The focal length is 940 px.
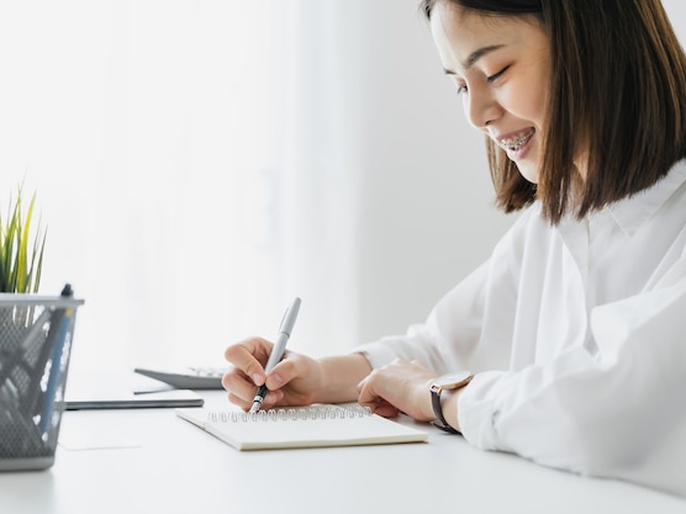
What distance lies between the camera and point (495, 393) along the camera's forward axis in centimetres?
97

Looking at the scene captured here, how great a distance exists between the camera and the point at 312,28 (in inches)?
108

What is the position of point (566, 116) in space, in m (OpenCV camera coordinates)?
(0.28, -0.18, 1.18)

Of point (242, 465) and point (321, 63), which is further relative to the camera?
point (321, 63)

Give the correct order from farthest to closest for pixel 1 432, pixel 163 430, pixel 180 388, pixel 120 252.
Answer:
pixel 120 252
pixel 180 388
pixel 163 430
pixel 1 432

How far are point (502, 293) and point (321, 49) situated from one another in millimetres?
1444

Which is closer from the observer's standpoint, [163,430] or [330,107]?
[163,430]

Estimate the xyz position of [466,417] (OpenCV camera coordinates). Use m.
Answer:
(0.12, 0.16, 0.95)

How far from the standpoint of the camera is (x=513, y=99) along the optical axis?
1.23 m

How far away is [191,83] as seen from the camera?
101 inches

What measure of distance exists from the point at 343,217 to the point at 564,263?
145cm

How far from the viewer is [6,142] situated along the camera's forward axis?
7.81 feet

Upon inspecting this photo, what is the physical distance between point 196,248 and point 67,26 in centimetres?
67

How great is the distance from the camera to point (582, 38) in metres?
1.18

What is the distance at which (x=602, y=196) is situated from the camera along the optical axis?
119 cm

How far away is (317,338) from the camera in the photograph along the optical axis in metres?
2.75

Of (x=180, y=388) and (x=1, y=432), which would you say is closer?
(x=1, y=432)

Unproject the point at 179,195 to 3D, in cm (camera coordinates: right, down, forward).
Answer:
(-44, -17, 256)

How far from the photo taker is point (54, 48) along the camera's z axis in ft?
7.97

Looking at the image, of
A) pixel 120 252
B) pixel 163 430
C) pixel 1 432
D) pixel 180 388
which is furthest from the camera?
pixel 120 252

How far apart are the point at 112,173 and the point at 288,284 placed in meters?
0.58

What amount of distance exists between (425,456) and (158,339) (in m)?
1.78

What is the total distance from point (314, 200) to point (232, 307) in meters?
0.39
